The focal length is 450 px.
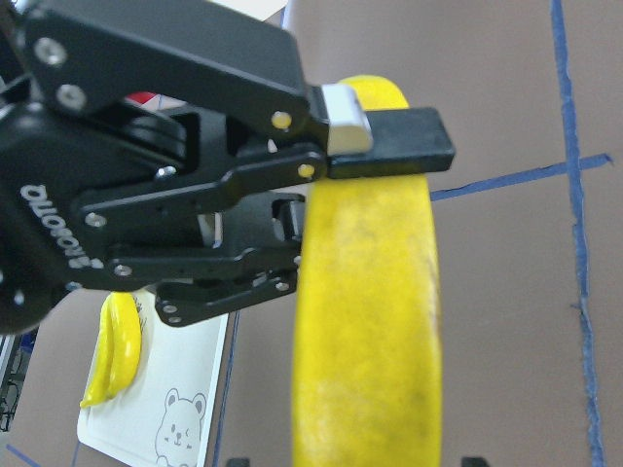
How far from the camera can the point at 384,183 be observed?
143 millimetres

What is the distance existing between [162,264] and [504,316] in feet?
0.936

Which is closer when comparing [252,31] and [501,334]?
[252,31]

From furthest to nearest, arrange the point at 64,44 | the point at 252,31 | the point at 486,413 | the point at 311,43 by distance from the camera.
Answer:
the point at 311,43, the point at 486,413, the point at 252,31, the point at 64,44

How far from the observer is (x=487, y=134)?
1.342 ft

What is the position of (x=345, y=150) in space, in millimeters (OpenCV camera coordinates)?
(10, -25, 137)

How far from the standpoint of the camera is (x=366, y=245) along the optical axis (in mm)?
136

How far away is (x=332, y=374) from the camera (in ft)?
0.398

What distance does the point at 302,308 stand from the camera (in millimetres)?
133

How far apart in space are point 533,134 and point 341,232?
0.310 metres

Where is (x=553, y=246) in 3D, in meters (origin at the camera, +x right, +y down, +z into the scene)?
(0.185, 0.011, 0.343)

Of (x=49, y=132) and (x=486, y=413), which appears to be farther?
(x=486, y=413)

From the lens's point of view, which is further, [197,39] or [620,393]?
[620,393]

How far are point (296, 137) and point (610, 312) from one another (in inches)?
11.15

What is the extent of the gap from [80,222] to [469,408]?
320 mm

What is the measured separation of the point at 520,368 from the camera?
0.334 m

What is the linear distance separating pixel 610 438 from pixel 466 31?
1.248 feet

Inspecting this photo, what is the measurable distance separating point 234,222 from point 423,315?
0.085 meters

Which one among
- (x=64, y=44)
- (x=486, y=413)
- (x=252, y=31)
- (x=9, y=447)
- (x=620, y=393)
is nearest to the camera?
(x=64, y=44)

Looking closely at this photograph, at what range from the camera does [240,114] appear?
0.122 meters

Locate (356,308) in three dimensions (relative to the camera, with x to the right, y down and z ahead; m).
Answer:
(0.013, 0.022, 0.128)

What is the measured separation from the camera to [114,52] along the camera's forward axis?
106 mm

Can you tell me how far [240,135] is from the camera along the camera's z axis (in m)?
0.135
